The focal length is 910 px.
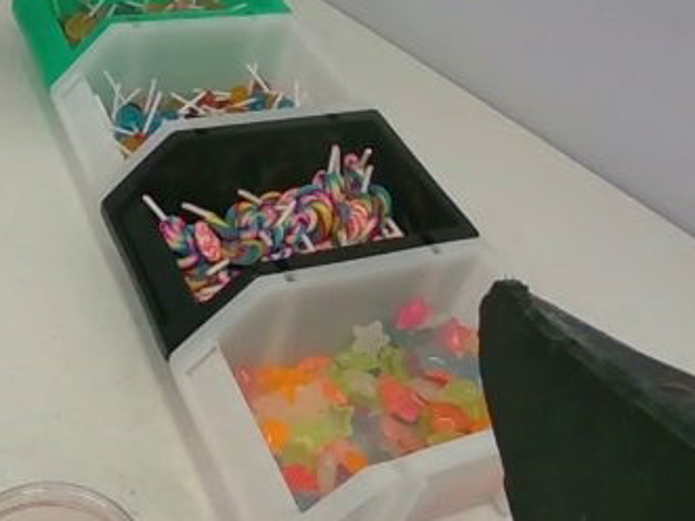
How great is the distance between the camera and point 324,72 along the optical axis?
0.623m

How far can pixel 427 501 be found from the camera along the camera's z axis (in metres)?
0.430

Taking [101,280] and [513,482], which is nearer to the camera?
[513,482]

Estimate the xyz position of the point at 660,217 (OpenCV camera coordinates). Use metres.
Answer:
(0.230, -0.034, 0.717)

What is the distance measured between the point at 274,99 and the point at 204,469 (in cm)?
30.1

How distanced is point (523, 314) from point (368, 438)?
0.357m

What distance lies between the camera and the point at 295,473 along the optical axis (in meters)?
0.436

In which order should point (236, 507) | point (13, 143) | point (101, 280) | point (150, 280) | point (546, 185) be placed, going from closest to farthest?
point (236, 507) < point (150, 280) < point (101, 280) < point (13, 143) < point (546, 185)

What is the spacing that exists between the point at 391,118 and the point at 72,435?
1.272 ft

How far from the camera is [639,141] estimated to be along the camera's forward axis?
70.9cm

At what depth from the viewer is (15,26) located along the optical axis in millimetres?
699

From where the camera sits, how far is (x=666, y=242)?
0.694 m

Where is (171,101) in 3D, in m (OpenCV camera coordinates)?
(-0.126, -0.113, 0.631)

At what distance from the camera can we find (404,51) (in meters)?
0.821

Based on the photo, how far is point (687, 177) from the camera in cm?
69.4

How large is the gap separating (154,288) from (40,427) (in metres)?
0.094

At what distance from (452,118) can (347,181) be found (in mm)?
209

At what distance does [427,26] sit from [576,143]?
164 mm

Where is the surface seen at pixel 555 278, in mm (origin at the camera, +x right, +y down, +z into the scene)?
(135, 11, 633)

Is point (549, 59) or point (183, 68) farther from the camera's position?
point (549, 59)

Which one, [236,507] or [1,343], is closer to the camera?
[236,507]

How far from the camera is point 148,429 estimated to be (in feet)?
1.514

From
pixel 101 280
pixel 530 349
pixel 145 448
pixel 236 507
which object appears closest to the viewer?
pixel 530 349
